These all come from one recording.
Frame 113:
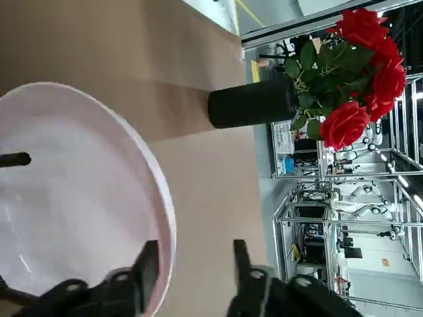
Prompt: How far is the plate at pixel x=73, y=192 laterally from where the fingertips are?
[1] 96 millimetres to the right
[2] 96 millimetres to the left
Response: [2] 96 millimetres to the left

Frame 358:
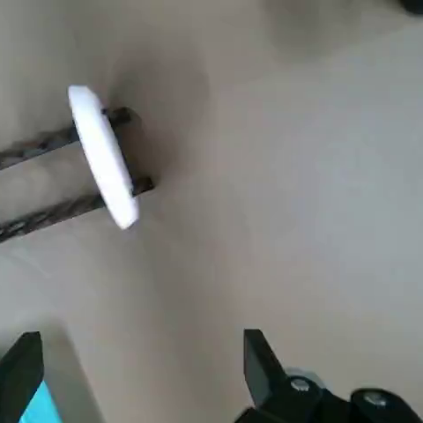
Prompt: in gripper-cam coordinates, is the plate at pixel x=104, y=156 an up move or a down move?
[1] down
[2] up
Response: [2] up

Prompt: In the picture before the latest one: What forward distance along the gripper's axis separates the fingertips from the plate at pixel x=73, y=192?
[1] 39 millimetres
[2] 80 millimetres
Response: [1] 39 millimetres

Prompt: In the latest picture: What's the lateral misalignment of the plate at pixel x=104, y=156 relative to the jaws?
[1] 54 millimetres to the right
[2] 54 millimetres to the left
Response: [2] 54 millimetres to the left

